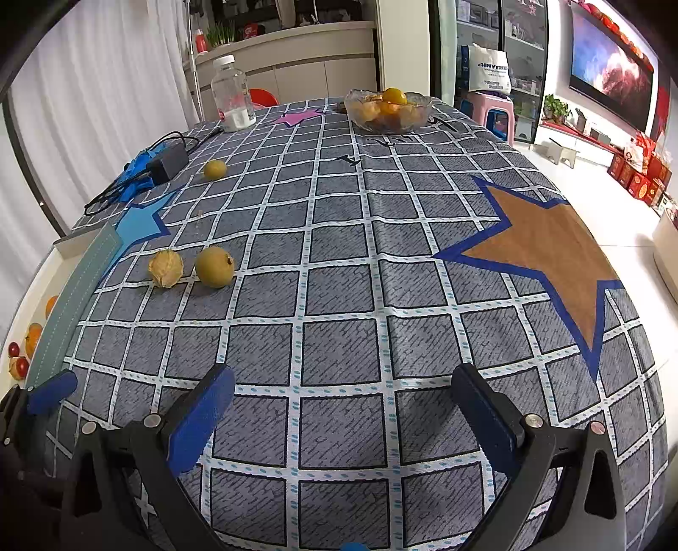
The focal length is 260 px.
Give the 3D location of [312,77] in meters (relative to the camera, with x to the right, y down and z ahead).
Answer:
(-0.168, -1.202, 1.114)

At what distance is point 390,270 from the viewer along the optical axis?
15.3 cm

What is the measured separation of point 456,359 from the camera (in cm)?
11.7

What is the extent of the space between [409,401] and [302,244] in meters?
0.121

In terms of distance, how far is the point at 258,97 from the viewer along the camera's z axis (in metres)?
1.019

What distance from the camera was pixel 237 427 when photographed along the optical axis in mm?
105

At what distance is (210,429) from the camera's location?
3.13 inches

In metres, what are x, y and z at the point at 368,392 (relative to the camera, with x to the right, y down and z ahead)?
(0.012, 0.046, 0.112)

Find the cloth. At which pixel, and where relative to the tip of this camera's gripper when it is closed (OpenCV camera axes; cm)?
(339,297), offset (-0.2, -3.2, 1.6)

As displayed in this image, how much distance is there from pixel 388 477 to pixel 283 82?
166.7 centimetres

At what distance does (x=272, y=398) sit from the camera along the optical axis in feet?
0.371

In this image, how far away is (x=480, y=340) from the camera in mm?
121

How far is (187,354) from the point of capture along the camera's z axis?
0.427 feet

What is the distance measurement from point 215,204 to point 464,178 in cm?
24.3

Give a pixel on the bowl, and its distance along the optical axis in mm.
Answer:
[388,112], 281 mm

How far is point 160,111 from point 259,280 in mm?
1527

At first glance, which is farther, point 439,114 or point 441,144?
point 439,114

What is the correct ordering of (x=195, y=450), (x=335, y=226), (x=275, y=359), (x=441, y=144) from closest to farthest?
(x=195, y=450) < (x=275, y=359) < (x=335, y=226) < (x=441, y=144)

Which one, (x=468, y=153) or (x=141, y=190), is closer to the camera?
(x=468, y=153)
